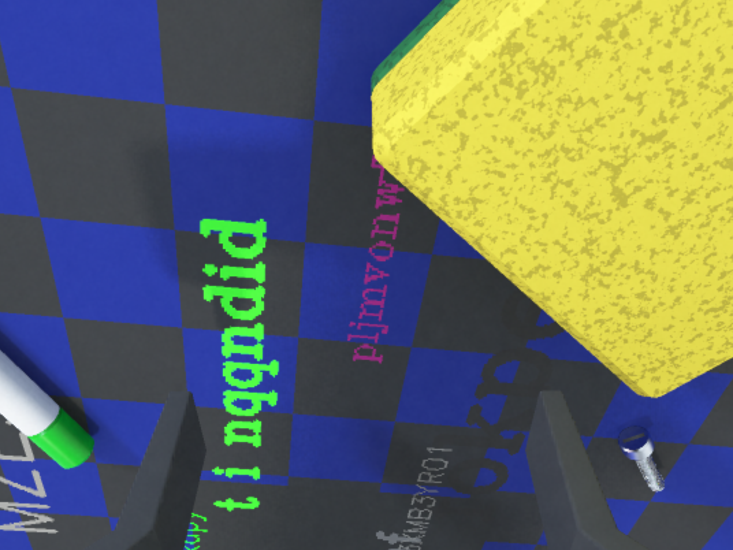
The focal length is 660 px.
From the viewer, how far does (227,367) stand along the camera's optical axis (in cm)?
14.8

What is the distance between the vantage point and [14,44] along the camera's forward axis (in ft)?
0.345

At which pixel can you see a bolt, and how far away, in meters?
(640, 450), 0.155 meters

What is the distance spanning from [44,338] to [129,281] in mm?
27

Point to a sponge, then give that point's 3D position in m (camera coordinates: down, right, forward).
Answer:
(640,136), at (-0.018, 0.036, 0.087)

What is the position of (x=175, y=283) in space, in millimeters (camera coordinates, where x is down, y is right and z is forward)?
(2, -39, 134)

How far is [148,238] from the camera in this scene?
12.7cm

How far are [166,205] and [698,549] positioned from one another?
0.182 m

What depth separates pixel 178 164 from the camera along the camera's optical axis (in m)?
0.118

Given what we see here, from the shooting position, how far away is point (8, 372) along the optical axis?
14.1 centimetres

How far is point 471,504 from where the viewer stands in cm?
18.0

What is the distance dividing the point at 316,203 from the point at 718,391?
0.345 feet

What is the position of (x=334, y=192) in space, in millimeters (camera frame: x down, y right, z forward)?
(-15, -6, 121)

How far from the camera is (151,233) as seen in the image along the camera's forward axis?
0.415 feet

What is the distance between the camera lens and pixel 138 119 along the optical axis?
0.113 m
